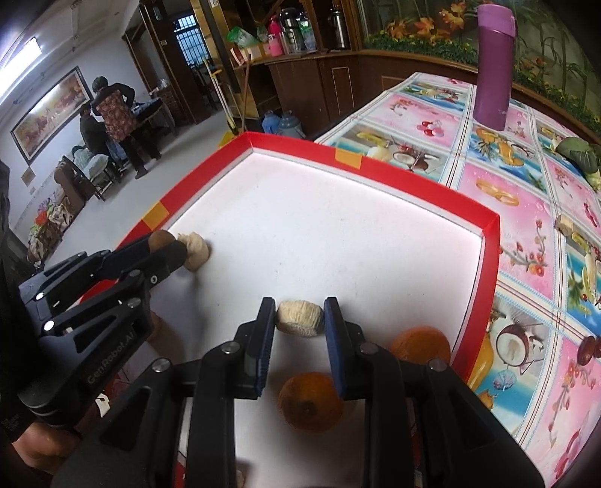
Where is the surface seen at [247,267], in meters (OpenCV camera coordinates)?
(-0.036, 0.014, 0.163)

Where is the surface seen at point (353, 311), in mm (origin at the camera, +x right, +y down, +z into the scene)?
(33, 38, 132)

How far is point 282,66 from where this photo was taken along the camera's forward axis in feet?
3.814

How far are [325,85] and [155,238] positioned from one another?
1.420 meters

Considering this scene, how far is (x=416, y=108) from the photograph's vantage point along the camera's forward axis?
0.284 meters

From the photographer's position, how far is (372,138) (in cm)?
24.5

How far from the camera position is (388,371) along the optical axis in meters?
0.065

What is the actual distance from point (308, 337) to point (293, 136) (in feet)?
5.037

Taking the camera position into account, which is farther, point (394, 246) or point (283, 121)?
point (283, 121)

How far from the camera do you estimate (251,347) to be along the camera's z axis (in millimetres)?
80

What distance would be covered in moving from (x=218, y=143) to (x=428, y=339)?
2.586m

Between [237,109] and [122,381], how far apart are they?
2.262 metres

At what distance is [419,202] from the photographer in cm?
16.6

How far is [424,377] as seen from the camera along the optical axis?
6.3 centimetres

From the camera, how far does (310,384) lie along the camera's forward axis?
3.59 inches

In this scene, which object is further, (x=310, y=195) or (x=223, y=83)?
(x=223, y=83)

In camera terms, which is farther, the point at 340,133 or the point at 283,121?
the point at 283,121

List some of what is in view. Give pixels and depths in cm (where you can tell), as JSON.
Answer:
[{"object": "pale netted fruit", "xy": [300, 317], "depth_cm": 11.0}, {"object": "pale beige fruit", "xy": [193, 250], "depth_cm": 16.2}, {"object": "fruit-print cloth", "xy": [526, 210]}]
